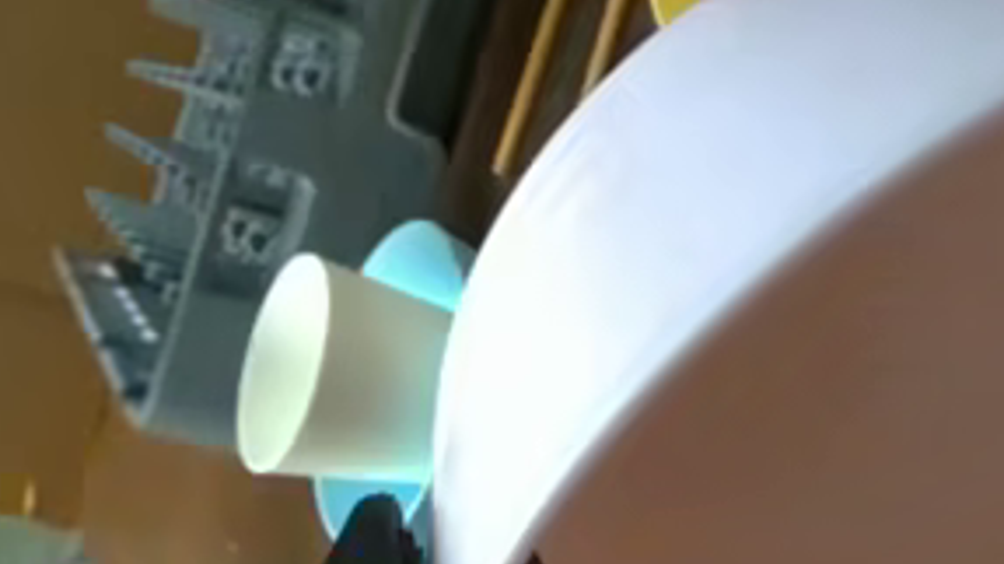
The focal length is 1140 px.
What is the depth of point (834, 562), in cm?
13.5
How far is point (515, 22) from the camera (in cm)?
49.9
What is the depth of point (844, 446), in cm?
13.3
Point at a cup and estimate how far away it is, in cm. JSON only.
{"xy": [344, 338], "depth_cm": 36.1}
